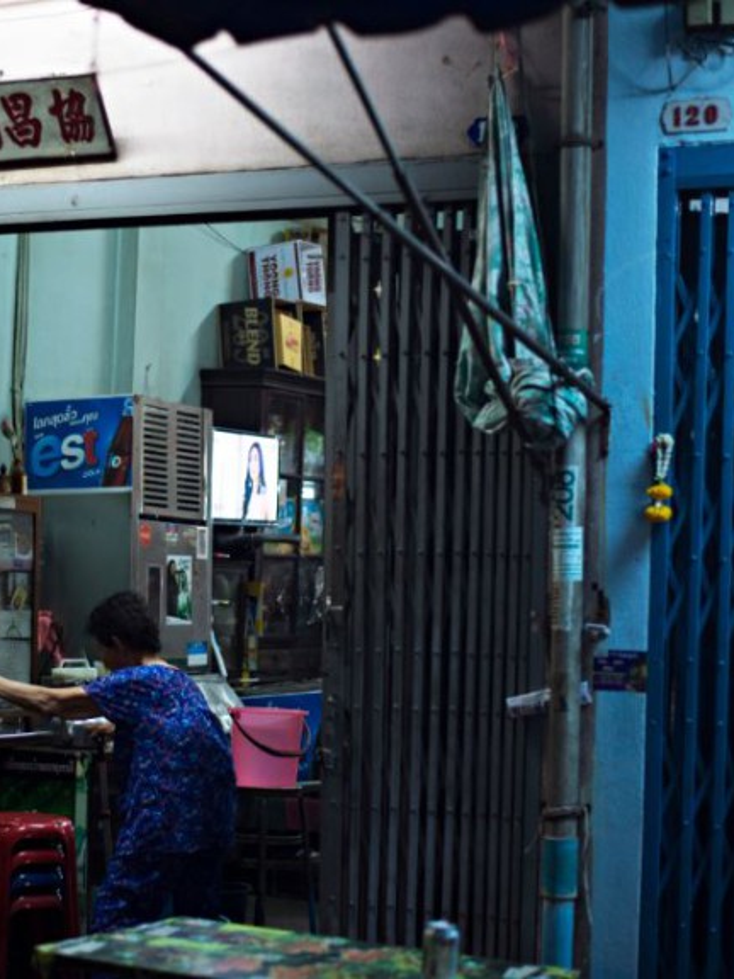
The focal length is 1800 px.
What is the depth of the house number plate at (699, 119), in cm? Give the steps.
Edge pixels: (658, 119), (731, 113)
Real span ≈ 22.7 cm
Span in the image = √((731 - 658)² + (119 - 113)²) = 73 px
Depth = focal length · real span / span in the image = 1800 · 22.7 / 73 = 559.7 cm
